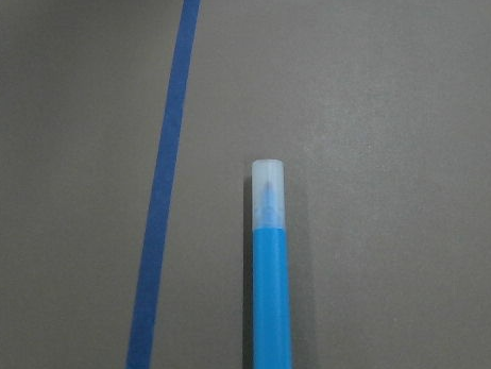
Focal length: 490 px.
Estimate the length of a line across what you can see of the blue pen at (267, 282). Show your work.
True size ≈ 1.5 cm
Edges: (253, 282), (287, 282)
Size in the image = 287 - 253 = 34 px
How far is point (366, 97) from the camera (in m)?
0.29
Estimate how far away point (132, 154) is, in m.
0.26
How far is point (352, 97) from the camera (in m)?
0.29
